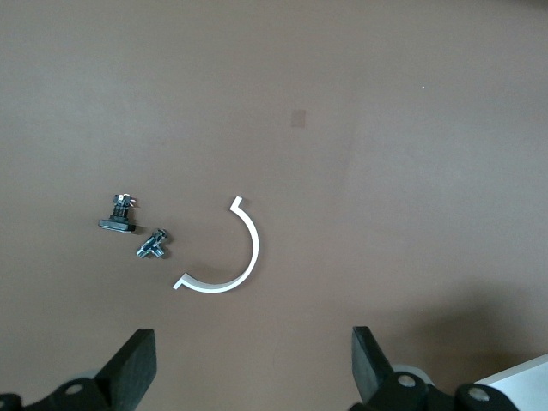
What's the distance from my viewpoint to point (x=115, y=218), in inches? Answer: 22.5 inches.
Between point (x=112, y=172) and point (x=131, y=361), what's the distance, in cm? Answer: 52.4 centimetres.
